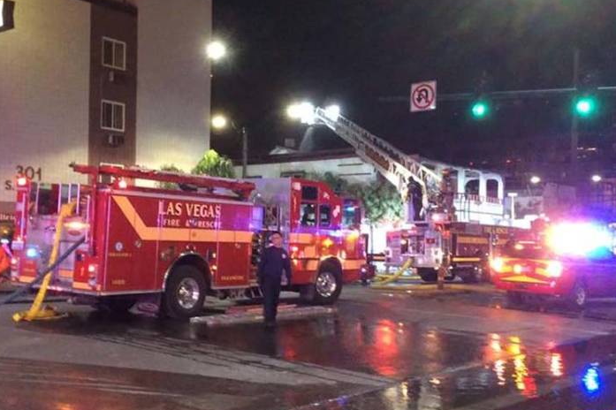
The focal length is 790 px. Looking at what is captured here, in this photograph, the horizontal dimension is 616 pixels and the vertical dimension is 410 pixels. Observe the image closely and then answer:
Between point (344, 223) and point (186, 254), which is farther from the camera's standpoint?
point (344, 223)

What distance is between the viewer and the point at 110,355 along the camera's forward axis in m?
10.5

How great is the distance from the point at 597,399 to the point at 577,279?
1063cm

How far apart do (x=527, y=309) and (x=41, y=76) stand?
19002 mm

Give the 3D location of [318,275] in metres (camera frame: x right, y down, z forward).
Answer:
(0.24, 1.58, 17.75)

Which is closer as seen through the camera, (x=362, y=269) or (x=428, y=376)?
(x=428, y=376)

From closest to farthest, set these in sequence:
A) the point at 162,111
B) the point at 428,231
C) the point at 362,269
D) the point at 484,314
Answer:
1. the point at 484,314
2. the point at 362,269
3. the point at 428,231
4. the point at 162,111

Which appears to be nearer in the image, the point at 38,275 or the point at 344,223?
the point at 38,275

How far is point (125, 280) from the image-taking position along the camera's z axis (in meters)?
13.4

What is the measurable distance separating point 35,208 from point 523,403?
31.7ft

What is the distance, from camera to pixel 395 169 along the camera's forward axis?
1306 inches

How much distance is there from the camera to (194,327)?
44.8 feet

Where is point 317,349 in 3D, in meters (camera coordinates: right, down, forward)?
(0.15, 2.16, 11.79)

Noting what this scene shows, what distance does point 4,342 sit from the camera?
37.1 ft

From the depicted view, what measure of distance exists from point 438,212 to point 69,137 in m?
13.9

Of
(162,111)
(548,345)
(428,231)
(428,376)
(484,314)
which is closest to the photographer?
(428,376)

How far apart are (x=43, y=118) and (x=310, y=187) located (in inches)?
584

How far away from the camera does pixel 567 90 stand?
18.2m

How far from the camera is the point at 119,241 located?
13.3 meters

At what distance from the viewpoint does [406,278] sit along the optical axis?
3070 cm

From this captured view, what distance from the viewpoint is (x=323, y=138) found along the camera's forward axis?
57.3 meters

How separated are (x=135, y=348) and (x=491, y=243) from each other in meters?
20.4

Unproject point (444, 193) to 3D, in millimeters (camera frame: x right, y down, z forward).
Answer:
(4644, -370, 26943)
